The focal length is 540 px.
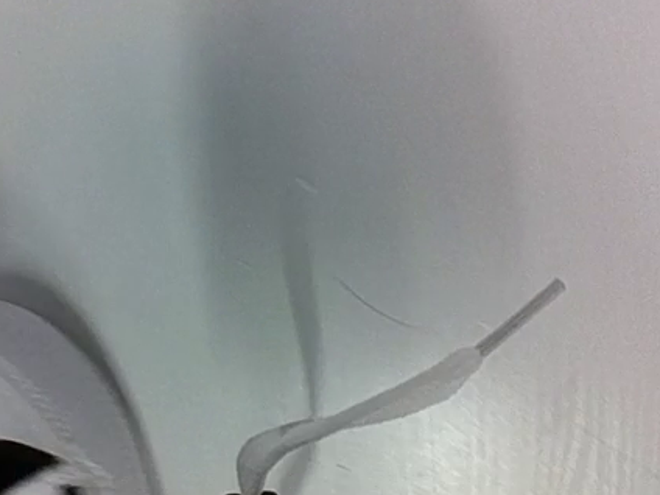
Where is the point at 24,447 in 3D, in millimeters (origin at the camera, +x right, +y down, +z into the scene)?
(-103, 70, 154)

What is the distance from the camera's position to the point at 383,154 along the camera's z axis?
16.2cm

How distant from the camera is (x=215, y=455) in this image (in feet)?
0.604

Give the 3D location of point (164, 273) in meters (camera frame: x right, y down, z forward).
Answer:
(-0.057, 0.009, 0.179)

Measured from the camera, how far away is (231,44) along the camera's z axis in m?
0.165

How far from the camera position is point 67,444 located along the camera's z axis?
0.156 metres

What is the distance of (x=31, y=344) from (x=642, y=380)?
0.208 meters

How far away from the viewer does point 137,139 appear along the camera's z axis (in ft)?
0.573

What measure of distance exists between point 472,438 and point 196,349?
9.9 cm

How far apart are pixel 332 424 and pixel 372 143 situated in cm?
9.3

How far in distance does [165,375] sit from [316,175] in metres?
0.090

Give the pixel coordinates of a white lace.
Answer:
(389,403)

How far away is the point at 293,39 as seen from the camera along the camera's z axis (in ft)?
0.531

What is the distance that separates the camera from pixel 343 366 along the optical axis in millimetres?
172

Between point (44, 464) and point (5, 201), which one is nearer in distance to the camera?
point (44, 464)

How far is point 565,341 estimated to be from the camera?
15.9cm

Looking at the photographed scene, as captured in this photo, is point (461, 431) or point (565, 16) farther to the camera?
point (461, 431)

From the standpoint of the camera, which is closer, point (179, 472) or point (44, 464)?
point (44, 464)
